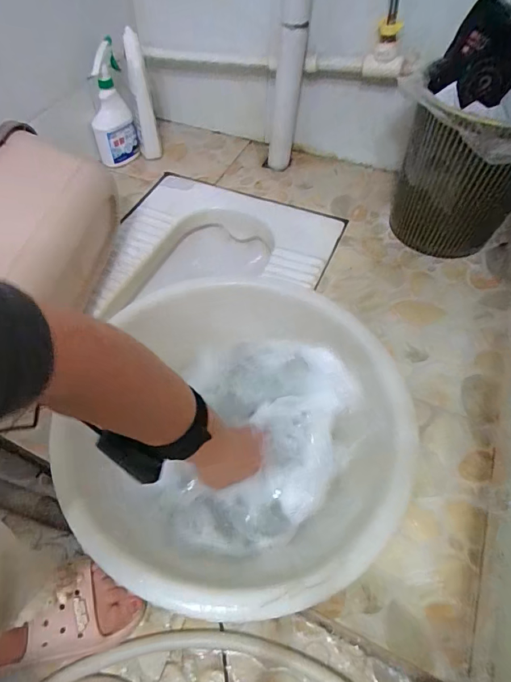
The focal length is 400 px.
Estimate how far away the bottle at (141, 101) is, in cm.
85.8
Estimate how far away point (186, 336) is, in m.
0.40
